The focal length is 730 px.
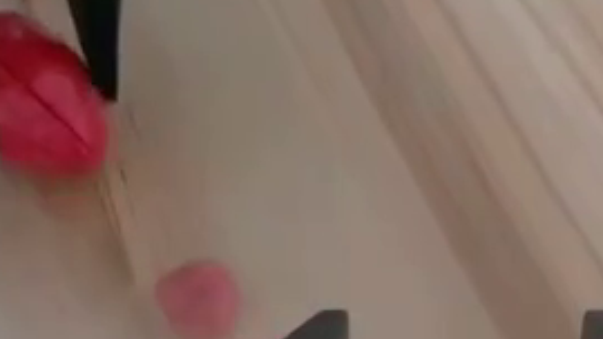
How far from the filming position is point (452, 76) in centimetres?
30.5

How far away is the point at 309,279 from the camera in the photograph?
0.859ft

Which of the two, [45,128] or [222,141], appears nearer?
[45,128]

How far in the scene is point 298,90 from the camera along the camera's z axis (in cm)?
30.2

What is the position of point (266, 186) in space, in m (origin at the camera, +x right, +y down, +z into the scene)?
(-0.012, 0.007, 0.281)

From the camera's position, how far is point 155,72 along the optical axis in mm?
307

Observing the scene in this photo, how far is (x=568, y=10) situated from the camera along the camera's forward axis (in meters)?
0.321

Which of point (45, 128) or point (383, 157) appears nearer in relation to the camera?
point (45, 128)

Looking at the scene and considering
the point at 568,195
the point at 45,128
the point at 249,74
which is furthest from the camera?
the point at 249,74

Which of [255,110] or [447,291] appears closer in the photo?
[447,291]

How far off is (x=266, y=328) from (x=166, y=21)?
0.142 m

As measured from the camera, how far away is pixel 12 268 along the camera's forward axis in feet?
0.884

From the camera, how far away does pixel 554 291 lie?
26.1 cm

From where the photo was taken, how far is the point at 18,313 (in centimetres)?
26.2

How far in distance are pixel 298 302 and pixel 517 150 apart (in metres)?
0.109

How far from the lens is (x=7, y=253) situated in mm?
272

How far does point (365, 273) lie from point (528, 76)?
0.116 metres

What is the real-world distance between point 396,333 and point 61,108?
0.136 meters

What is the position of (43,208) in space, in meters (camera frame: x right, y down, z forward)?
(-0.093, 0.015, 0.280)

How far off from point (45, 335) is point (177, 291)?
0.046 metres

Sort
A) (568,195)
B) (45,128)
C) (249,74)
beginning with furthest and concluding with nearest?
(249,74) > (568,195) > (45,128)

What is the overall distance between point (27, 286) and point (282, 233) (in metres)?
0.090

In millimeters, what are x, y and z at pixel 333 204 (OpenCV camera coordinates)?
(13, 13, 276)
